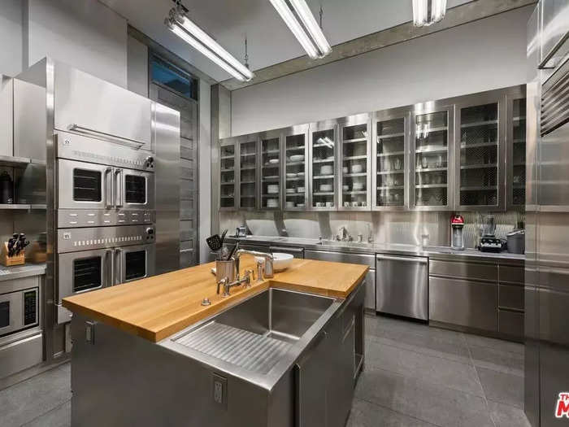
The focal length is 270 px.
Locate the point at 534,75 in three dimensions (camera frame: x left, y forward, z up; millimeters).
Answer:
(-1518, 1631, 839)

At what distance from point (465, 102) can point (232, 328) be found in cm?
341

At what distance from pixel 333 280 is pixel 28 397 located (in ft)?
7.64

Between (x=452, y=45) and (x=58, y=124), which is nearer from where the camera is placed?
(x=58, y=124)

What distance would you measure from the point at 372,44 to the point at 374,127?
124cm

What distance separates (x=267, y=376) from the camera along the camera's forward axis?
2.69 ft

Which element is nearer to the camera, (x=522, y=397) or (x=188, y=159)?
(x=522, y=397)

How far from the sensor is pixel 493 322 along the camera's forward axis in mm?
2729

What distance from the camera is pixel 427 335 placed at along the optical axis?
2844 millimetres

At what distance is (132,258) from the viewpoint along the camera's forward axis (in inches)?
112

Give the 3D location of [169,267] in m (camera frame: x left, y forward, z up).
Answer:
(1.41, 3.29, -0.66)

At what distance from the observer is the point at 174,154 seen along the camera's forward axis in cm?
328

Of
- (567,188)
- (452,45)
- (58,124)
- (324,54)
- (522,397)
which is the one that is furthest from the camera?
(452,45)

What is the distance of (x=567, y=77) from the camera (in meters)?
1.28

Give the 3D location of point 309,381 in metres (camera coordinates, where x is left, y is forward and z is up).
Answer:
(-0.09, 1.03, -0.64)

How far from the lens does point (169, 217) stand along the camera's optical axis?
3.26 metres

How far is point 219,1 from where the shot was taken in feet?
9.78

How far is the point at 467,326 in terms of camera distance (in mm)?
2846

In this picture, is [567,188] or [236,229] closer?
[567,188]

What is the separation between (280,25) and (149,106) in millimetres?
1887

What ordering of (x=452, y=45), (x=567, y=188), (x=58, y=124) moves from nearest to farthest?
(x=567, y=188)
(x=58, y=124)
(x=452, y=45)

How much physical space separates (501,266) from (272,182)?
3116 millimetres

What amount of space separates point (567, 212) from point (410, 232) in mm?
2339
